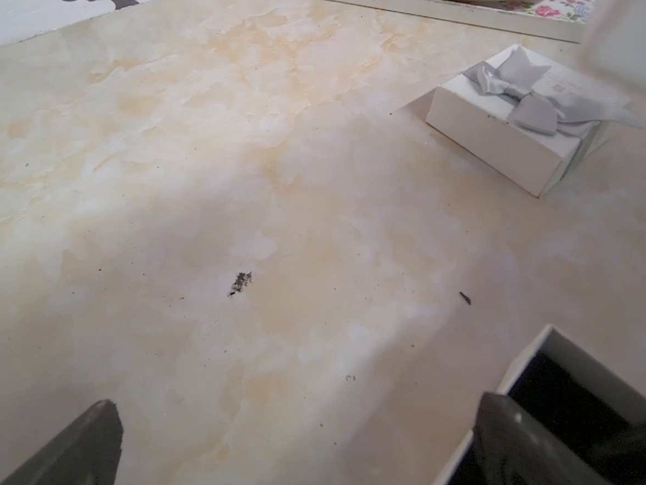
Input: Check: the grey bow @ (545, 113) lies to the left of the end effector? Yes or no?
Output: no
Input: Does reaching the box @ (534, 158) mean moving the hand left or right? Answer in a sentence.
Output: It's right for the box @ (534, 158).
Input: In the direction the fingers point, how far is the box @ (534, 158) ahead of the jaws? Tell me briefly.
Output: Something like 0.116m.
